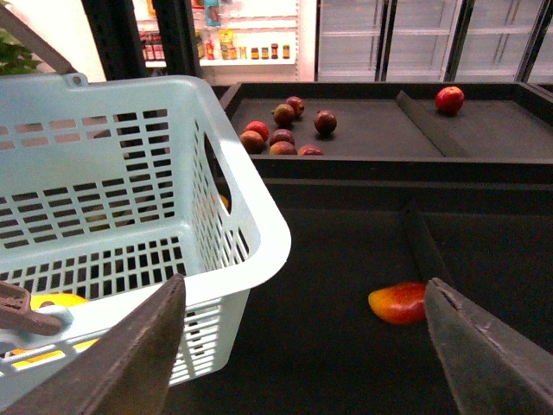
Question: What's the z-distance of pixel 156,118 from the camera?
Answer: 0.376 m

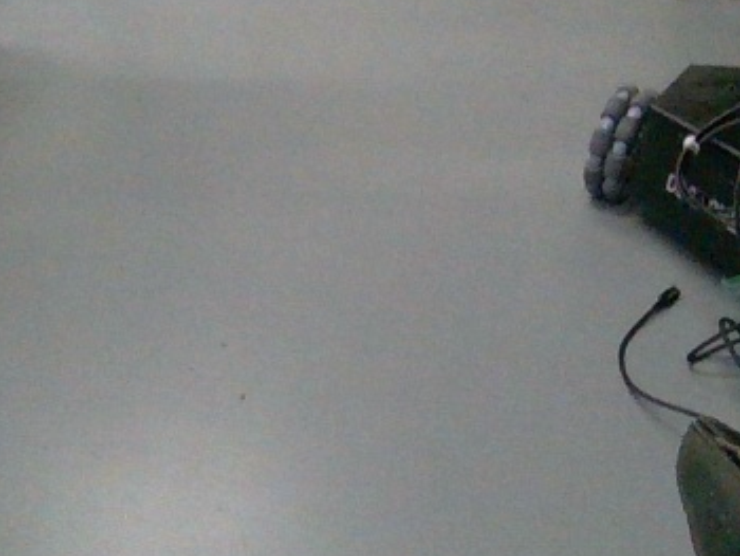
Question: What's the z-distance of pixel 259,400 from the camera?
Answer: 0.857 m

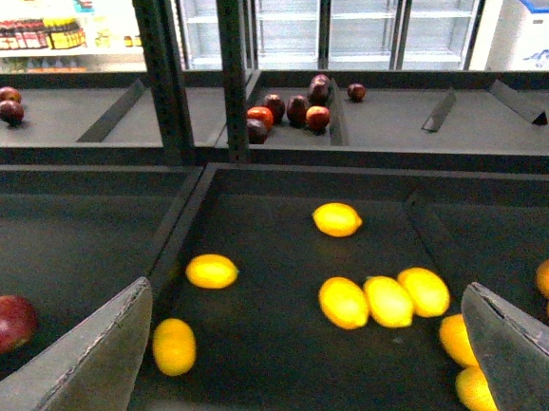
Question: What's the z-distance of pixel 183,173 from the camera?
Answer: 0.877 m

